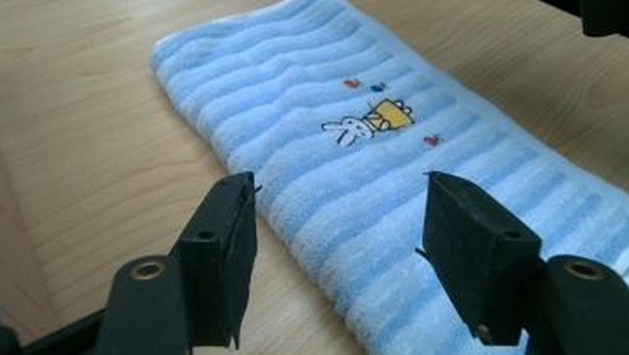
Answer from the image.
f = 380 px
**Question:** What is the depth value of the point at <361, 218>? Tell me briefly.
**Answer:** The camera is 16.5 centimetres from the point at <361, 218>.

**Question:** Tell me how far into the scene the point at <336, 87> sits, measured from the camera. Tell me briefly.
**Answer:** Close to 22.9 centimetres.

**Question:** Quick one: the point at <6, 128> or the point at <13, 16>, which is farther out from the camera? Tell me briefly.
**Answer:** The point at <13, 16> sits farther back.

